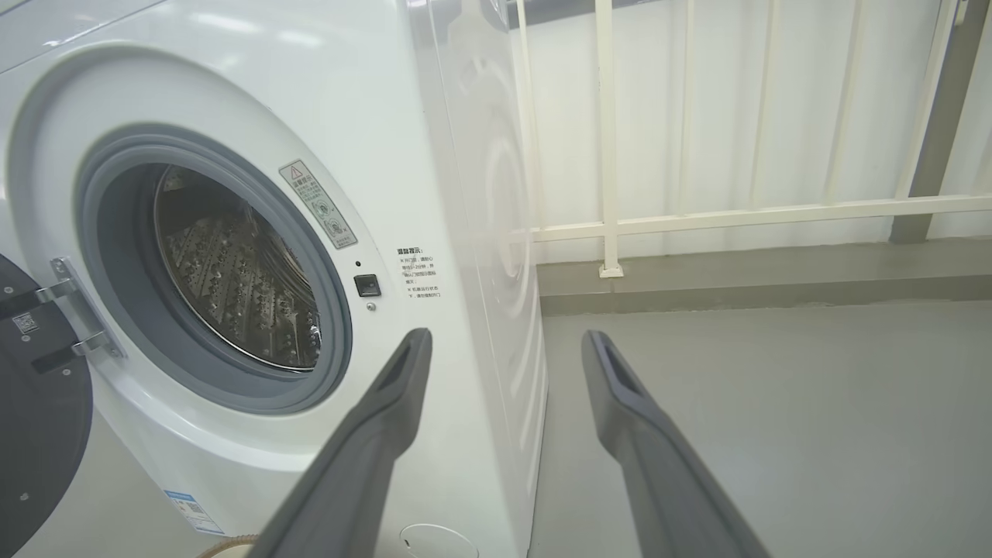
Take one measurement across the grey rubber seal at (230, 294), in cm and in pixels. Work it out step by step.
Real span ≈ 33.5 cm
Edge pixels: (102, 140), (318, 400)
Span in the image = √((318 - 102)² + (400 - 140)²) = 338 px
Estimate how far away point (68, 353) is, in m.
0.443
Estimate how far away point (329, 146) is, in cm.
28.9
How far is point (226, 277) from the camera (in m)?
0.694
